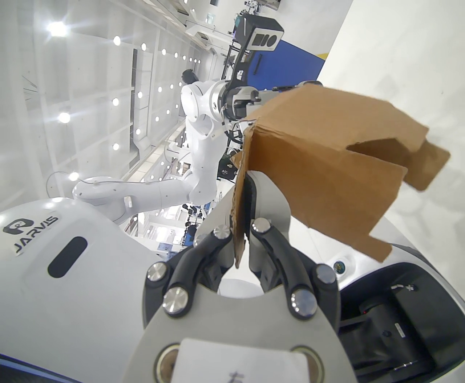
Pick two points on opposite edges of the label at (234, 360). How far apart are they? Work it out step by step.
Physical size ~ 3.5 cm
Edge pixels: (176, 360), (306, 360)
Size in the image = 306 - 176 = 130 px
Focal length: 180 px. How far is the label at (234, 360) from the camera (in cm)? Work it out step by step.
Distance = focal length * physical size / size in the image = 180 * 3.5 / 130 = 4.8 cm
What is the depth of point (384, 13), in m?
0.374
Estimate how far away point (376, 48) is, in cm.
37.9
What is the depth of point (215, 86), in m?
0.322
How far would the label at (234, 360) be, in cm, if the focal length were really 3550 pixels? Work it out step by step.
Distance = focal length * physical size / size in the image = 3550 * 3.5 / 130 = 95.6 cm
